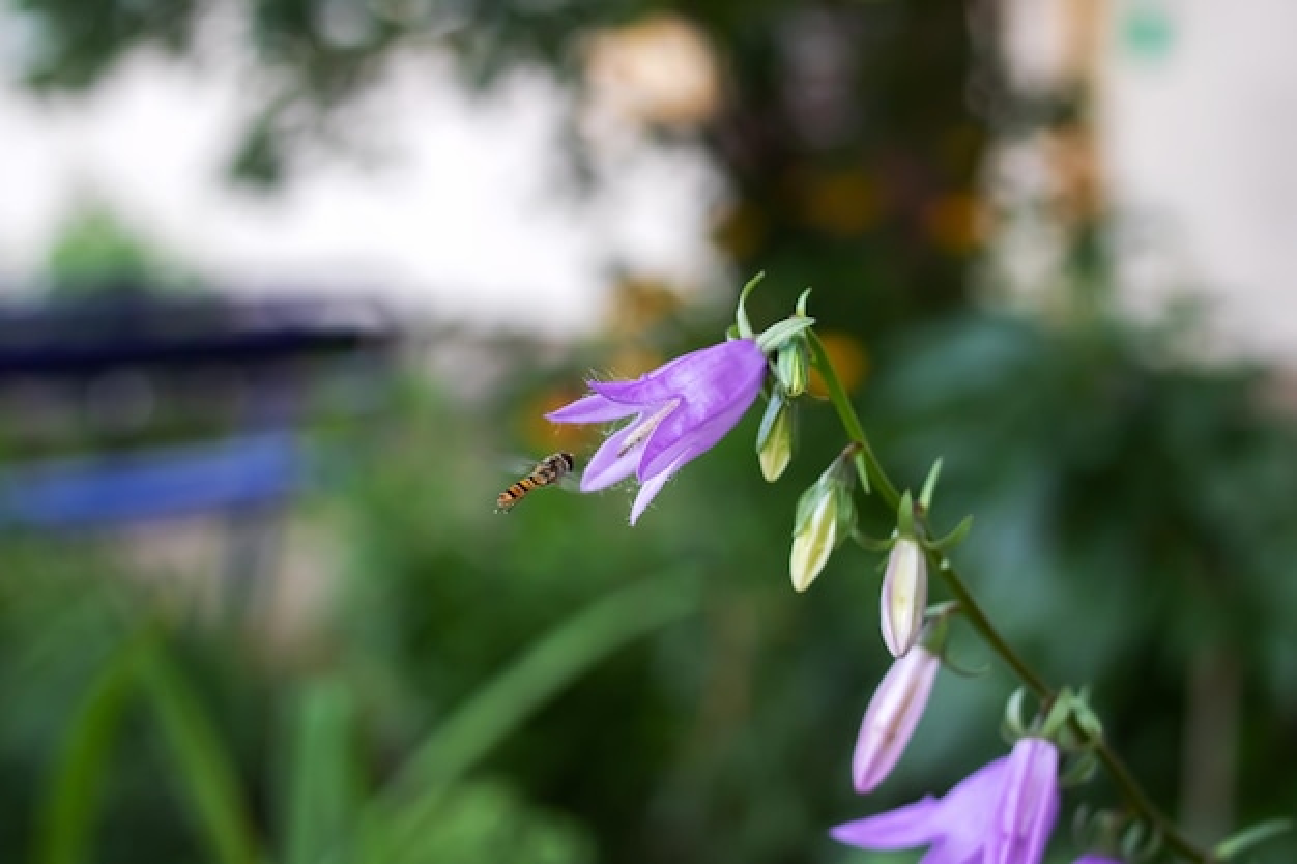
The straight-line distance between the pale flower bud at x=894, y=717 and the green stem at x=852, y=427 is 4 cm.
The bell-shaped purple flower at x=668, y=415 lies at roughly 25 cm from the camera.
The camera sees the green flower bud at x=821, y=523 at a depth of 25 cm.
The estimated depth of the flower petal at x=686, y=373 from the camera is 25 cm.
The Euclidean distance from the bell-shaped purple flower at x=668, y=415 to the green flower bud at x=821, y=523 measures 2 cm.
